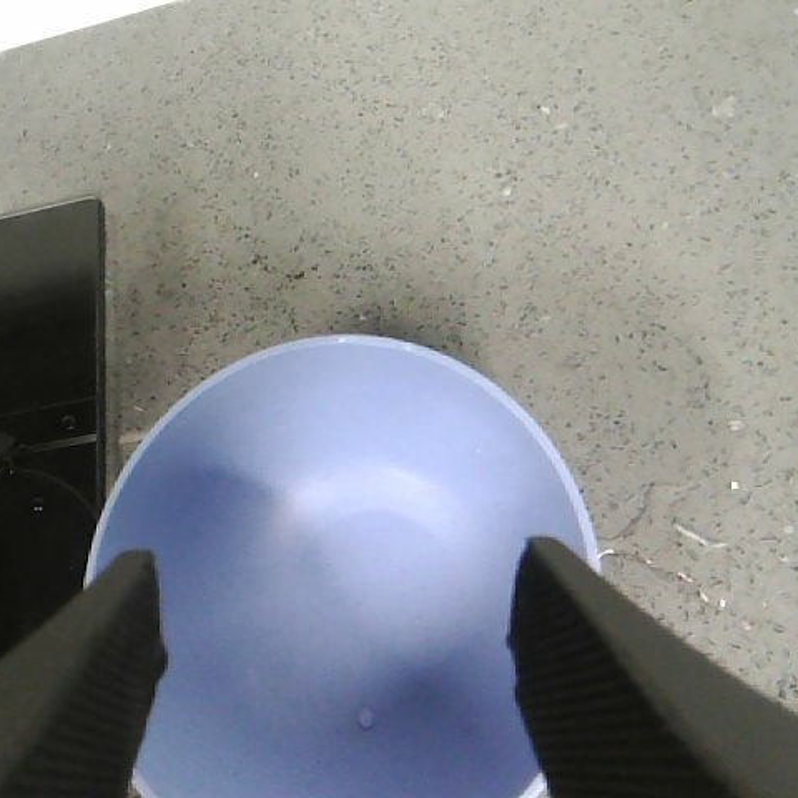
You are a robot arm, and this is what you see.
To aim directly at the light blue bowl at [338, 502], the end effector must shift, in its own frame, down.
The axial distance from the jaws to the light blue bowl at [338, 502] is 17.0 centimeters.
